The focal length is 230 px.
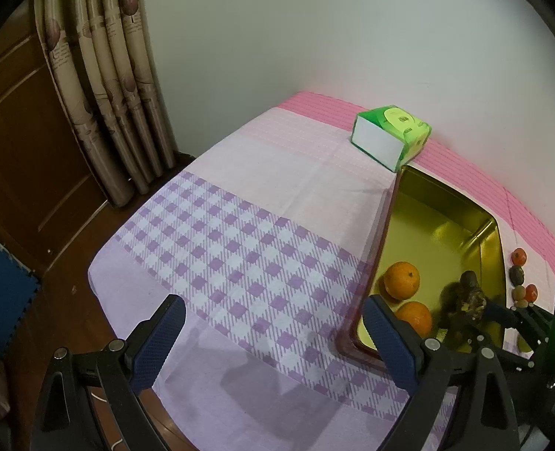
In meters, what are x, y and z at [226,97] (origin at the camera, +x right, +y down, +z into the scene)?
(-0.165, -0.426, 0.657)

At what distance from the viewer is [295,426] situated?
0.134m

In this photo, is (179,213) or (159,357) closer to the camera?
(159,357)

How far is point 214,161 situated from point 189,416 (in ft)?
1.043

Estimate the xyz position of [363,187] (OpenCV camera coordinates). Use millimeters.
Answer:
(117, -53, 295)

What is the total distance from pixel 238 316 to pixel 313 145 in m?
0.280

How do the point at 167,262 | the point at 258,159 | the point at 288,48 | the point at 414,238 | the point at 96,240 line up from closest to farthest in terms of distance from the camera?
the point at 167,262 < the point at 414,238 < the point at 258,159 < the point at 288,48 < the point at 96,240

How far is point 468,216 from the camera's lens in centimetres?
24.3

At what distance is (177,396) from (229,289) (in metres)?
0.116

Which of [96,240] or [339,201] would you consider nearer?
[339,201]

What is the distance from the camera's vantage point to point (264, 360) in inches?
6.65

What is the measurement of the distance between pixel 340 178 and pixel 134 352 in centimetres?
30.2

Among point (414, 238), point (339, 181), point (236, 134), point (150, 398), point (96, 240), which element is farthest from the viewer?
point (96, 240)

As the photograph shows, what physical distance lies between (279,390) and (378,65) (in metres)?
0.575

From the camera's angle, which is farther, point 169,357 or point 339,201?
point 339,201

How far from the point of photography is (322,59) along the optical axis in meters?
0.426

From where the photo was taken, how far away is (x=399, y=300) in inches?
7.89

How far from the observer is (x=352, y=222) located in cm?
25.8

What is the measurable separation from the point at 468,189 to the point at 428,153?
0.113 metres

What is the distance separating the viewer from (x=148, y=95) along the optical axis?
732 mm

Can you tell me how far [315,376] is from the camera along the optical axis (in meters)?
0.161

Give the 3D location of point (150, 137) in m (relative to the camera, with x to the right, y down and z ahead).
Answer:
(-0.570, -0.403, 0.857)

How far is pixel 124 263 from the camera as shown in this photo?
8.55 inches
